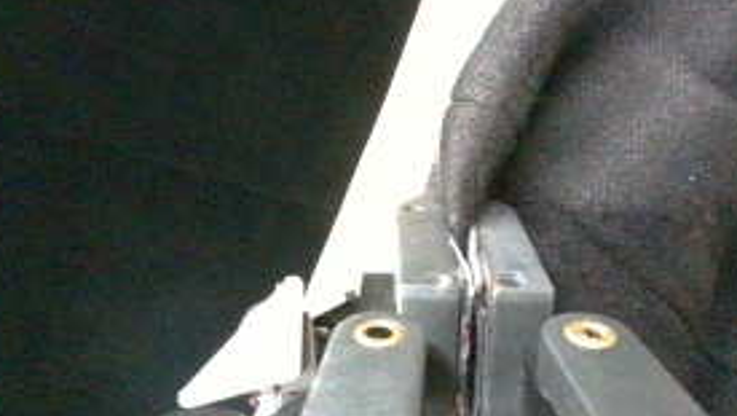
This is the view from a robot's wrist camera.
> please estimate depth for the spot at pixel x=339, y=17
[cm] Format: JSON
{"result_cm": 127.2}
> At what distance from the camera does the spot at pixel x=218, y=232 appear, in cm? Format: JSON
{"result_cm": 132.2}
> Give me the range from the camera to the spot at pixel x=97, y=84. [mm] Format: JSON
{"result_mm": 1088}
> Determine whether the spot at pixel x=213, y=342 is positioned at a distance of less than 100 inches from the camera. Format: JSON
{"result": true}
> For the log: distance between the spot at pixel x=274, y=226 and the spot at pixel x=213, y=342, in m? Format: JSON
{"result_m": 0.321}
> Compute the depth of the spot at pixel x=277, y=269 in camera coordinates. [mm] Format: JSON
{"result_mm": 1446}
